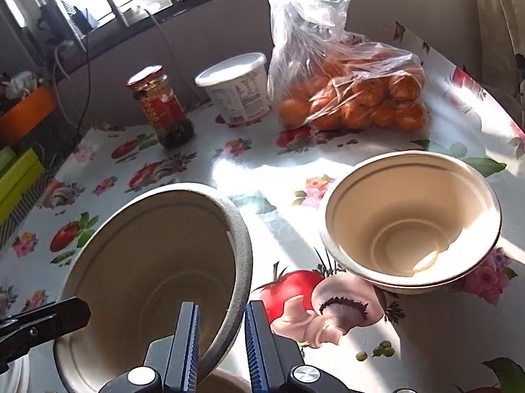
Q: To centre the red sauce jar in the shot, which way should the camera pan, left or right?
A: Left.
Q: If the photo were rotated 360 degrees, which side would the red sauce jar end up on, right or left?
A: Left.
